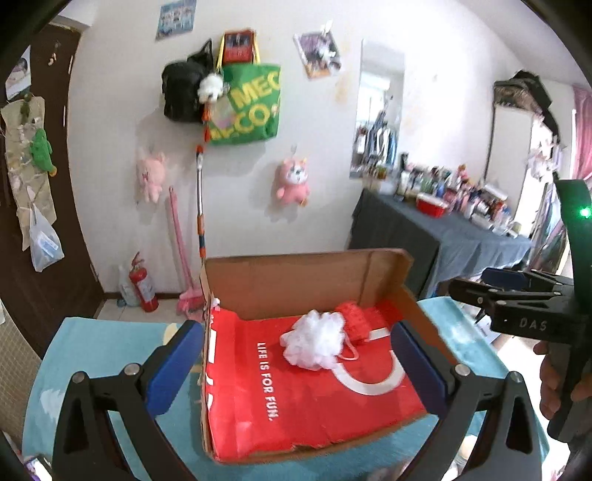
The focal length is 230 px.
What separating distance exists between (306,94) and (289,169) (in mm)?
420

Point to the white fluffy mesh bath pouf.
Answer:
(315, 342)

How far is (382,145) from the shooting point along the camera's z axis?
3.763 feet

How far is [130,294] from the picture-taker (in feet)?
3.968

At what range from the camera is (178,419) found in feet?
0.747

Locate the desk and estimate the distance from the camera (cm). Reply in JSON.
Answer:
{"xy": [111, 344], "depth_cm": 30.5}

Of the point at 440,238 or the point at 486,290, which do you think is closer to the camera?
the point at 486,290

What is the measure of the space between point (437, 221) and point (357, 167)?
1.791 feet

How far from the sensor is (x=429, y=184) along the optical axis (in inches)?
46.18

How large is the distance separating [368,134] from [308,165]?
40.0cm

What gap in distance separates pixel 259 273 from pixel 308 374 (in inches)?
7.02

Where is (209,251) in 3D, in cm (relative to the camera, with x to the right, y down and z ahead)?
(-51.9, -3.2, 128.7)

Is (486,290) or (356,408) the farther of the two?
(356,408)

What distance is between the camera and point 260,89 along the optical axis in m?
0.744

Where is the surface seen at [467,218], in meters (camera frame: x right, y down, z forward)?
(1.015, -0.224, 1.053)

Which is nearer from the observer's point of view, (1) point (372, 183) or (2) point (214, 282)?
(2) point (214, 282)

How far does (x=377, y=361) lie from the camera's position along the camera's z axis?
34.2cm

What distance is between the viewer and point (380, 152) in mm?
1169

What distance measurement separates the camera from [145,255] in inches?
47.38
